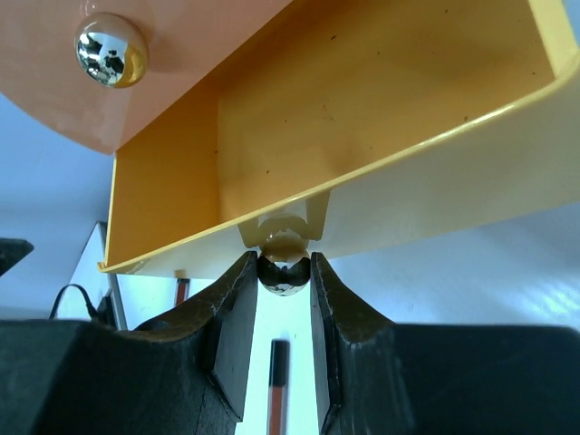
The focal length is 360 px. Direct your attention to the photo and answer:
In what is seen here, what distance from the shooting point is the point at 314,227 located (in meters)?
0.14

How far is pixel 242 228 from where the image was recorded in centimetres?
14.2

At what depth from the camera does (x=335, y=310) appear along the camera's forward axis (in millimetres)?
86

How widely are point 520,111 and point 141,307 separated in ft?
1.86

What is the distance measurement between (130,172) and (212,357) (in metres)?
0.19

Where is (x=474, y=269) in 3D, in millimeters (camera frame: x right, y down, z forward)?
(107, 33, 215)

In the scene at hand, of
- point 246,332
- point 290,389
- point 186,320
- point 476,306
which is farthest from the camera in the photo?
point 290,389

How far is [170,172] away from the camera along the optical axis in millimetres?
245

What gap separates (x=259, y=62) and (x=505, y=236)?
207mm

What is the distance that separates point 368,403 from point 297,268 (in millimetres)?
99

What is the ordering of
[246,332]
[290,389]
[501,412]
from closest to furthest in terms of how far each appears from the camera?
[501,412] → [246,332] → [290,389]

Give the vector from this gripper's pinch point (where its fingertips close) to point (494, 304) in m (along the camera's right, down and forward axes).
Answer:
(0.119, 0.033, 0.054)

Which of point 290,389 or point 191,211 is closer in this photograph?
point 191,211

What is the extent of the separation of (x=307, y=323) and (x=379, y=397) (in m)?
0.27

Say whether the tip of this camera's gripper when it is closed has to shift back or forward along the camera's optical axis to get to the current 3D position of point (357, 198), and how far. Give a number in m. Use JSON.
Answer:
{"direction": "back", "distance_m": 0.028}

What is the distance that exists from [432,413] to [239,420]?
3.56 inches

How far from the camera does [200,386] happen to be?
0.206 ft

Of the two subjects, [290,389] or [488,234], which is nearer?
[488,234]

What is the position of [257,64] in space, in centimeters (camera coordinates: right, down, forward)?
(-3.1, -11.4, 26.9)

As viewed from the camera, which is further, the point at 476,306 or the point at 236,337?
the point at 476,306

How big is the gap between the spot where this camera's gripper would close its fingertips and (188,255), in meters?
0.05

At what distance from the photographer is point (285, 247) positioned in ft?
0.48

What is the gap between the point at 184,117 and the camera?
266mm

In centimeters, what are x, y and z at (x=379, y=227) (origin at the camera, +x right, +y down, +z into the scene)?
(3.4, 0.5, 14.8)

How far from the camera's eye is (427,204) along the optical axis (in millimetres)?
126

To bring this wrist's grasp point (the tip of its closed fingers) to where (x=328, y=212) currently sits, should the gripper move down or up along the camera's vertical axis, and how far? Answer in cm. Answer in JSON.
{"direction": "up", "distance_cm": 2.0}

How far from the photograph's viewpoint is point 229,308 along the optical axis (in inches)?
3.45
